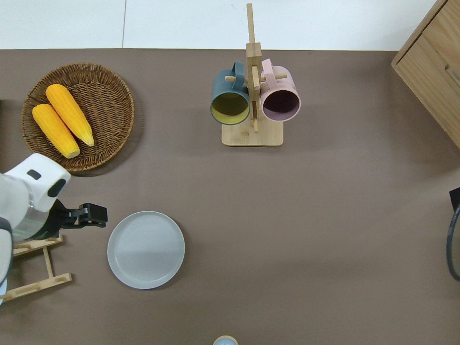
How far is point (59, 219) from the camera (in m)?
0.55
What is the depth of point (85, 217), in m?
0.58
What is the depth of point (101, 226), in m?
0.66
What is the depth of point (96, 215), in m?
0.60
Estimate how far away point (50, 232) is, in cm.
54.1
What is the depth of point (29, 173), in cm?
49.6
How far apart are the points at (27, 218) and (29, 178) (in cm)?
6.0
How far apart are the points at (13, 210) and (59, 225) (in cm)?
11.0
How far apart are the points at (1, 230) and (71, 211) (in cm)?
17.9
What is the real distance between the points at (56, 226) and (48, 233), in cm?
1.6
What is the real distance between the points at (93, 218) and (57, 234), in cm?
13.9
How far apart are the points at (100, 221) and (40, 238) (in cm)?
9.9
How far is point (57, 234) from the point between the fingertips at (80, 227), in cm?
4.4
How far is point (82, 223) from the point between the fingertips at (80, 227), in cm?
7.8
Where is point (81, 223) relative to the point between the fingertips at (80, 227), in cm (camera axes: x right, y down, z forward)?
3.7, -1.7, -6.7
